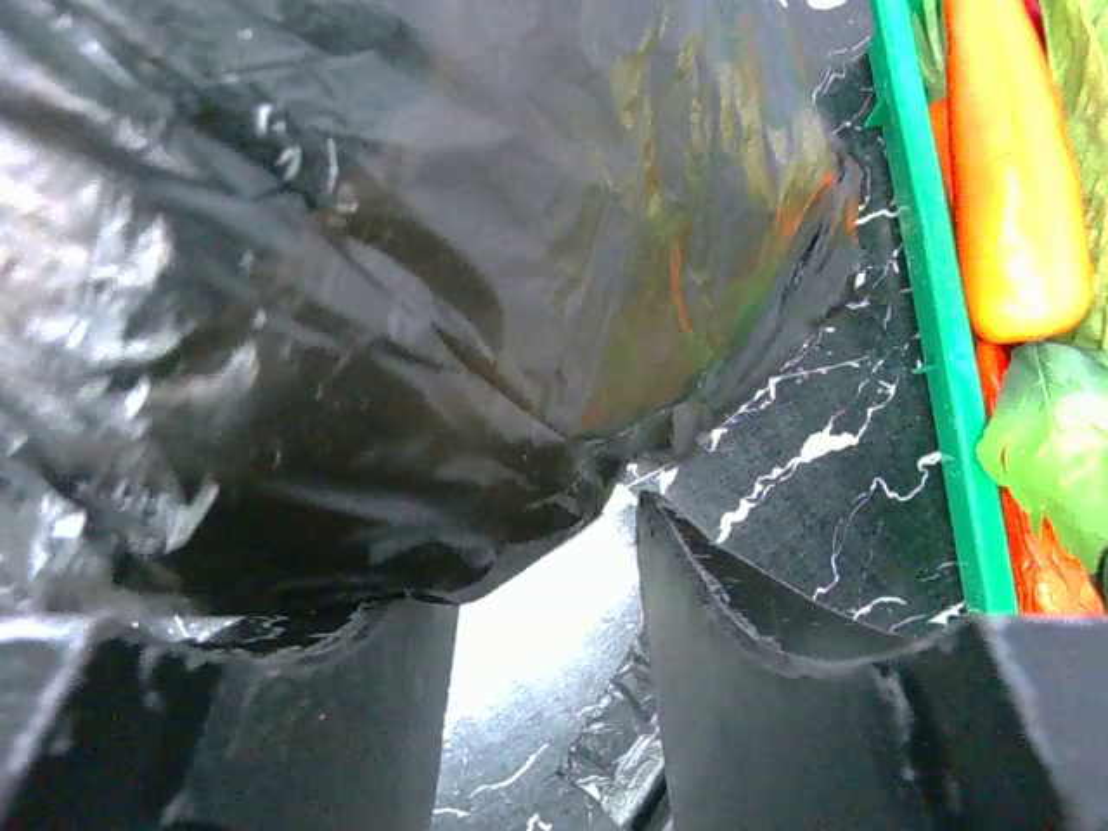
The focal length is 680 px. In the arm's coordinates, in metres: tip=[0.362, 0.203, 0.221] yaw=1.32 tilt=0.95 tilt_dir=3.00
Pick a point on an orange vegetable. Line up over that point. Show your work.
Orange vegetable: pixel (1025, 260)
Where the gripper would land: (552, 511)
Gap right in the picture ≈ 0.164 m
Gap up in the picture ≈ 0.089 m
Picture right, in the arm's axes = (cos(yaw), sin(yaw)) = (cos(1.32), sin(1.32)) = (0.248, 0.969)
Picture up, in the arm's axes = (-sin(yaw), cos(yaw)) = (-0.969, 0.248)
Move = gap right · picture right + gap up · picture up = 0.164 · (0.248, 0.969) + 0.089 · (-0.969, 0.248) = (-0.046, 0.181) m
New position = tip + move = (0.362, 0.203) + (-0.046, 0.181) = (0.316, 0.384) m
Length of the move = √((-0.046)² + 0.181²) = 0.187 m
Lined up before moving (within 0.02 m)? 0.187 ≥ 0.02, so no
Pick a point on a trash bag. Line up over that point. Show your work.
Trash bag: pixel (367, 276)
Where the gripper would land: (552, 511)
Gap right in the picture ≈ -0.006 m
Gap up in the picture ≈ 0.028 m
Picture right, in the arm's axes = (cos(yaw), sin(yaw)) = (cos(1.32), sin(1.32)) = (0.248, 0.969)
Picture up, in the arm's axes = (-sin(yaw), cos(yaw)) = (-0.969, 0.248)
Move = gap right · picture right + gap up · picture up = -0.006 · (0.248, 0.969) + 0.028 · (-0.969, 0.248) = (-0.029, 0.001) m
New position = tip + move = (0.362, 0.203) + (-0.029, 0.001) = (0.333, 0.204) m
Length of the move = √((-0.029)² + 0.001²) = 0.029 m
Lined up before moving (within 0.02 m)? 0.029 ≥ 0.02, so no
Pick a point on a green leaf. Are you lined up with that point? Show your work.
Green leaf: pixel (1044, 442)
Where the gripper would land: (552, 511)
Gap right in the picture ≈ 0.178 m
Gap up in the picture ≈ 0.019 m
Picture right, in the arm's axes = (cos(yaw), sin(yaw)) = (cos(1.32), sin(1.32)) = (0.248, 0.969)
Picture up, in the arm's axes = (-sin(yaw), cos(yaw)) = (-0.969, 0.248)
Move = gap right · picture right + gap up · picture up = 0.178 · (0.248, 0.969) + 0.019 · (-0.969, 0.248) = (0.026, 0.177) m
New position = tip + move = (0.362, 0.203) + (0.026, 0.177) = (0.388, 0.380) m
Length of the move = √(0.026² + 0.177²) = 0.179 m
Lined up (within 0.02 m)? 0.179 ≥ 0.02, so no
